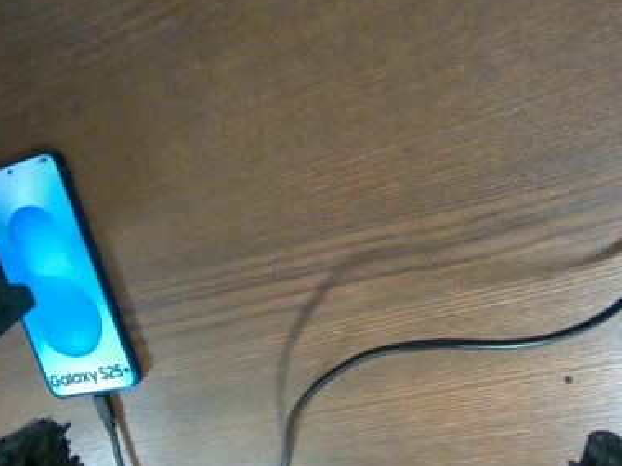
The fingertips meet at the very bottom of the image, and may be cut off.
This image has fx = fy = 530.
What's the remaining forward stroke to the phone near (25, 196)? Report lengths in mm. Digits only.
245
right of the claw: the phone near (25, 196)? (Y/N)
N
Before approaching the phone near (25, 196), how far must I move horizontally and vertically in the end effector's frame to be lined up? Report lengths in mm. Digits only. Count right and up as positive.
(-192, -32)
